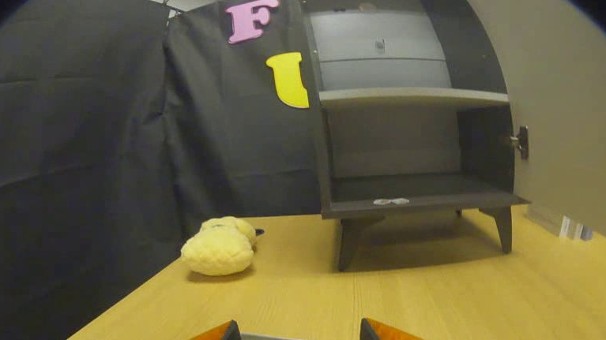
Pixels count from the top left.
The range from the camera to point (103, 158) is 62 centimetres.
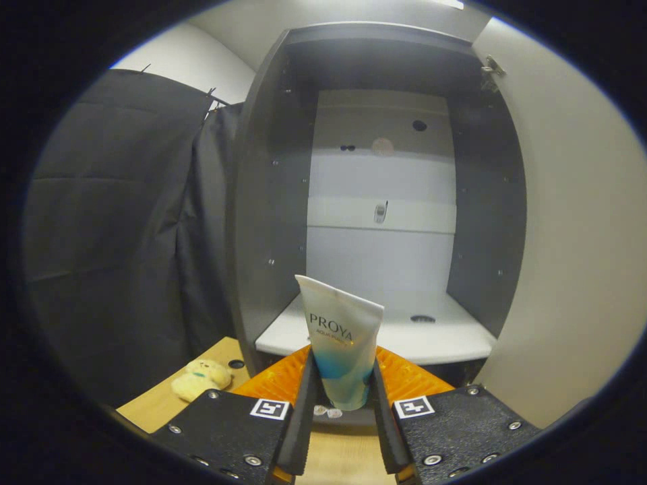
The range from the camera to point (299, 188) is 43 centimetres.
